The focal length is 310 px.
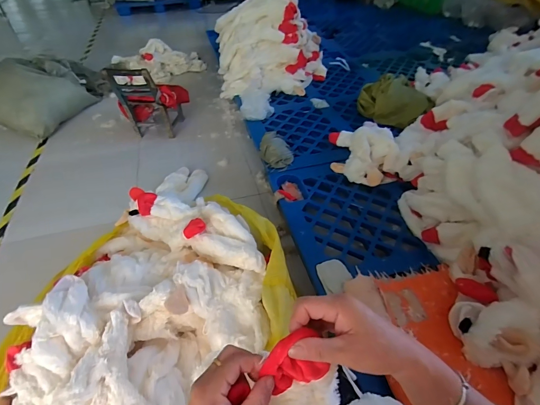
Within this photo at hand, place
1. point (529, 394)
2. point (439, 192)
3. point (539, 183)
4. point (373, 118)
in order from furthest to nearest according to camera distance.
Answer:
1. point (373, 118)
2. point (439, 192)
3. point (539, 183)
4. point (529, 394)

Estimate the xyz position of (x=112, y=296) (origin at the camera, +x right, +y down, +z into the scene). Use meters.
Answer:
(-0.447, 0.266, 0.873)

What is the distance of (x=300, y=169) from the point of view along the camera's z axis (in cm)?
146.4

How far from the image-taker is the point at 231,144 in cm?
189.7

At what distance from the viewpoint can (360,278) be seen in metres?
0.964

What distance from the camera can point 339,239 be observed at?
1.179m

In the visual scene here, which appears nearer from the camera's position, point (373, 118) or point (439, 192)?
point (439, 192)

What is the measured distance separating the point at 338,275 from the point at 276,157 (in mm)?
663

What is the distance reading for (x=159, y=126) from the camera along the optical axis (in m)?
2.035

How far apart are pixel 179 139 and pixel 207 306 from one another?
4.270 ft

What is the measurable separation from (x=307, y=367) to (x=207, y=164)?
1536 millimetres

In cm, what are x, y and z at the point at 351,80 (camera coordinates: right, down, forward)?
(59.1, -88.6, 229.0)

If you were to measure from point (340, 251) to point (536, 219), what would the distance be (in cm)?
55.7

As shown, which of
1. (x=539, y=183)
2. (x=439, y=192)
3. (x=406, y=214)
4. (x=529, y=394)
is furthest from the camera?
(x=406, y=214)

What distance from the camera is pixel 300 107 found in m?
1.949

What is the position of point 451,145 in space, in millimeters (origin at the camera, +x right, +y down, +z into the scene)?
(660, -207, 1162)

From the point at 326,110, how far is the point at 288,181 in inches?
28.60

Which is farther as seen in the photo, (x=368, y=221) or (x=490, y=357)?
(x=368, y=221)

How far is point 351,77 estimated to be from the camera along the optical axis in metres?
2.331

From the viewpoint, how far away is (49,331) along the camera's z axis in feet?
2.534

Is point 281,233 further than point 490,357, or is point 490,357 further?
point 281,233

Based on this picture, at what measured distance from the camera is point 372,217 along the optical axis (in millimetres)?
1263

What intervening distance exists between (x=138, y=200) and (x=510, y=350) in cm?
120.8
